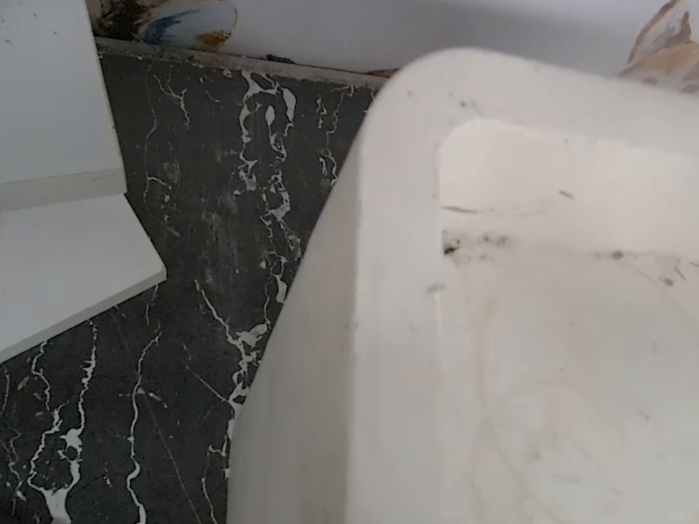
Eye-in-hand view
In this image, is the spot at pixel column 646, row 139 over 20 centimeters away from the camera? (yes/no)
no
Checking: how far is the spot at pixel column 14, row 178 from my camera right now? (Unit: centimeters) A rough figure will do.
It's about 20 centimeters away.
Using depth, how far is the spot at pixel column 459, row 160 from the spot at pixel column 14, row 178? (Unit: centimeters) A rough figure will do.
Around 15 centimeters.
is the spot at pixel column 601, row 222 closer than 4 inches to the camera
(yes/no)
no
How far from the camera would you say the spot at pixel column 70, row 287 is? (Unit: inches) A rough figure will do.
The spot at pixel column 70, row 287 sits about 13 inches away.
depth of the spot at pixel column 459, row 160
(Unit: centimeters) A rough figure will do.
About 11 centimeters from the camera.
